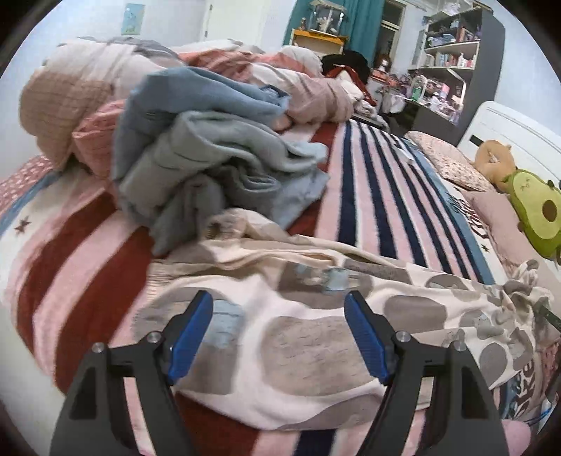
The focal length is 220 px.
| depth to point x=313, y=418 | 0.108m |
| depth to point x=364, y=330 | 0.086m |
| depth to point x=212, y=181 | 0.202m |
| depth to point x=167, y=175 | 0.173m |
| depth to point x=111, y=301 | 0.161m |
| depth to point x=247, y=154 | 0.205m |
